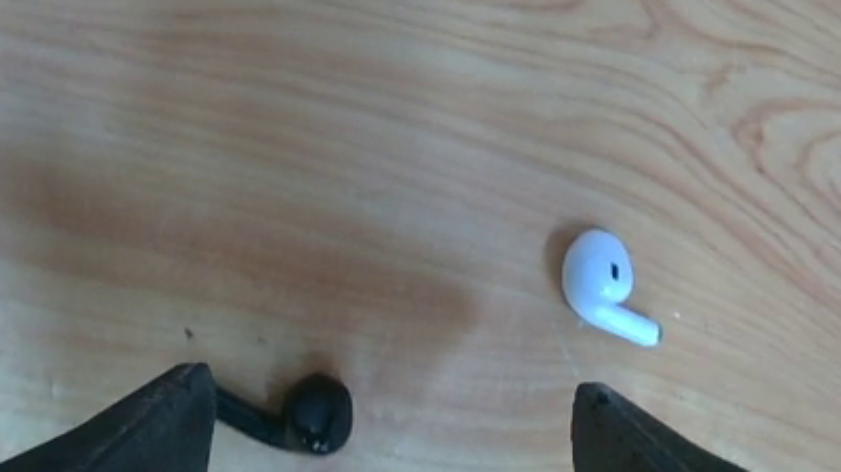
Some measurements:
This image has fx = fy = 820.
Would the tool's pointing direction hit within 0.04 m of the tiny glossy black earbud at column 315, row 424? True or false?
true
